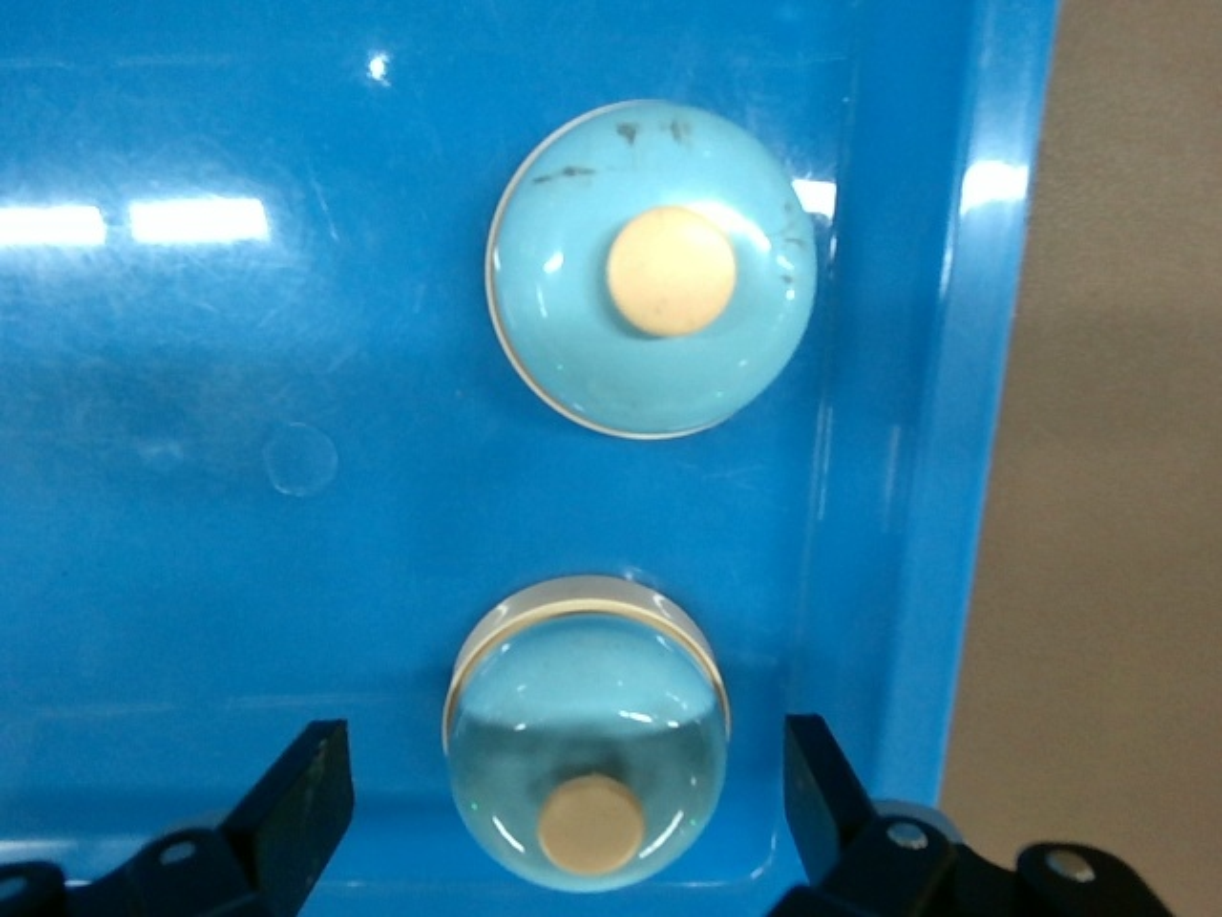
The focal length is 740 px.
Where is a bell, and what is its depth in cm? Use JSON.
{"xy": [655, 268], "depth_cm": 11.4}
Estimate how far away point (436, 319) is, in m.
0.156
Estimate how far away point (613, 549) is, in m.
0.168
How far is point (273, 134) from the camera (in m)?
0.146
